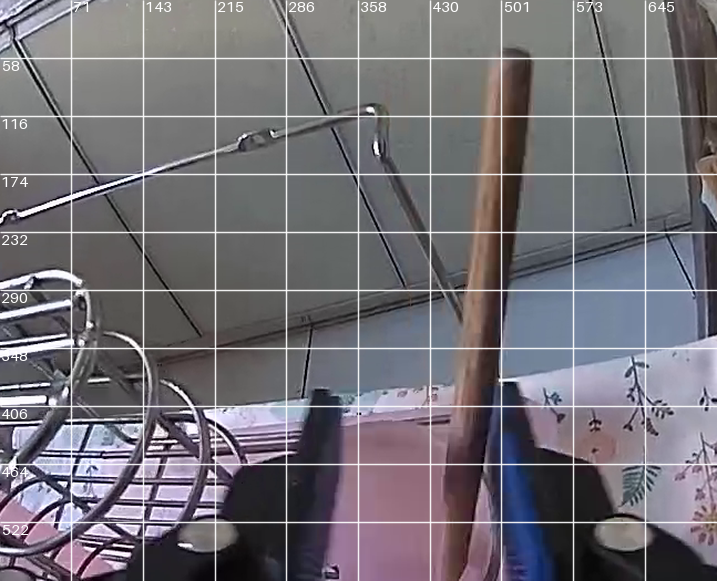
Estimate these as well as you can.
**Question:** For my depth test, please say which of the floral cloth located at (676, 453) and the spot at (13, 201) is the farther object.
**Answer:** The spot at (13, 201) is more distant.

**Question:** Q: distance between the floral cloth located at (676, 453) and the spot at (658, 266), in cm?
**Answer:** They're about 82.2 cm apart.

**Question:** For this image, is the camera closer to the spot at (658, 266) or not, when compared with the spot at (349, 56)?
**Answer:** No.

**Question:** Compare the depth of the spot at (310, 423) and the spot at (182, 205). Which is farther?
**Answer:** The spot at (182, 205).

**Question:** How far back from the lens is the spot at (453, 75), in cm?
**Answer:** I'd say 88.2 cm.

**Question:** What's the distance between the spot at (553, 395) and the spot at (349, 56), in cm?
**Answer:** Straight line: 65.6 cm.

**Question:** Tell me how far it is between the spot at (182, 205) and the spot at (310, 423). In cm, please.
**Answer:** Approximately 98.3 cm.

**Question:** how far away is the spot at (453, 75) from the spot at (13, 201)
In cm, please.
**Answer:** approx 75.4 cm

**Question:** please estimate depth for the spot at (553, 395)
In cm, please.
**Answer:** Looks like 33.9 cm.

